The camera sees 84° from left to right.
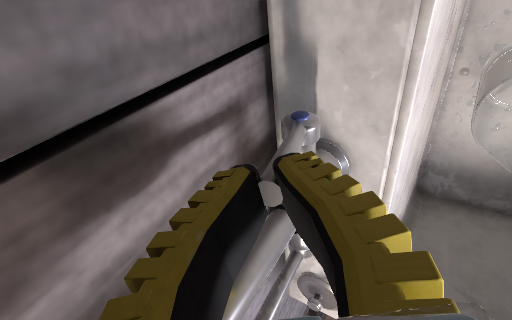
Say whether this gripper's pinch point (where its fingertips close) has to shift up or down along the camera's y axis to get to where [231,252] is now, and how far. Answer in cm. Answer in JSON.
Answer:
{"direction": "down", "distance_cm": 2.1}

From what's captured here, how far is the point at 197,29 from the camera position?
0.593 feet

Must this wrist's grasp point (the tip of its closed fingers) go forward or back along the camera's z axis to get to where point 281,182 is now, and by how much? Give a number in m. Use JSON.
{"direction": "back", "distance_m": 0.019}

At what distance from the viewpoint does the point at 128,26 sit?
0.142 meters

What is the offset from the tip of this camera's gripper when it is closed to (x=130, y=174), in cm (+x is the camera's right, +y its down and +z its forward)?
(-7.8, -0.6, 2.2)

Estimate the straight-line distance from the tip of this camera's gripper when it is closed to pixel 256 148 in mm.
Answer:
143

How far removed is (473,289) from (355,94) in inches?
15.64

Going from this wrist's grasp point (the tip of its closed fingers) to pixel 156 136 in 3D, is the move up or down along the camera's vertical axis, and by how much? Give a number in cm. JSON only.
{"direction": "up", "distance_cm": 2.8}

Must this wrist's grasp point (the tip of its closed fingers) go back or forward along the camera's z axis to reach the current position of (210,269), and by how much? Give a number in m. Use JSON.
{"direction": "back", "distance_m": 0.045}

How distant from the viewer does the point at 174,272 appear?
84mm

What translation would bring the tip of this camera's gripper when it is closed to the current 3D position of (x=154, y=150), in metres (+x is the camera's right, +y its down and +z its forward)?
(-0.068, -0.019, 0.033)

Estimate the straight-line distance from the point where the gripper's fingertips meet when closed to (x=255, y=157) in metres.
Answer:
0.144

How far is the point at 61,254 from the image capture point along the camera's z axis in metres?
0.139

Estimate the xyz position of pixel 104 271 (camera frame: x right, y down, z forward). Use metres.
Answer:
(-0.086, 0.063, 0.162)

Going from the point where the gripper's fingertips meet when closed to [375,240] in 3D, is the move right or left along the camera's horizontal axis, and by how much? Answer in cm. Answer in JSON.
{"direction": "right", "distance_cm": 2.3}

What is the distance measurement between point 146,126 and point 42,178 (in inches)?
2.23

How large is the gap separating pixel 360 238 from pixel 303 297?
0.408 metres

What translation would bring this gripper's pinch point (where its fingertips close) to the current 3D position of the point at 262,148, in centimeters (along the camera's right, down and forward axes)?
(-0.1, -2.5, 15.1)

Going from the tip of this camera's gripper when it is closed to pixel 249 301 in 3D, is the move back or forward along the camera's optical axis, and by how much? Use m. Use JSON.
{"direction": "forward", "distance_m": 0.030}

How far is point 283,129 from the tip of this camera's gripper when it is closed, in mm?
72
